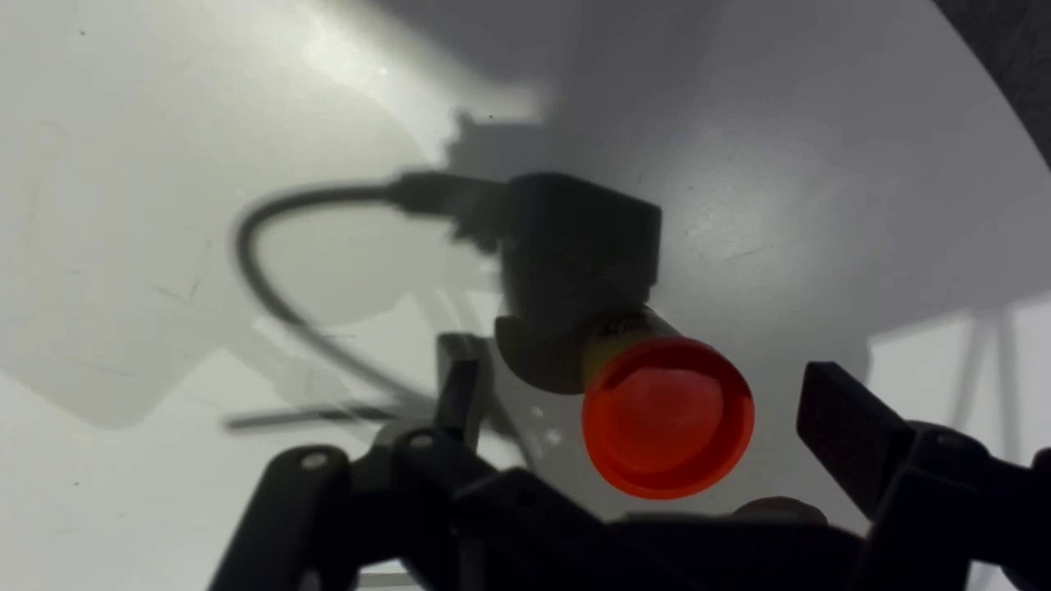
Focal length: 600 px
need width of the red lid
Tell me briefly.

Probably around 2.0 inches.

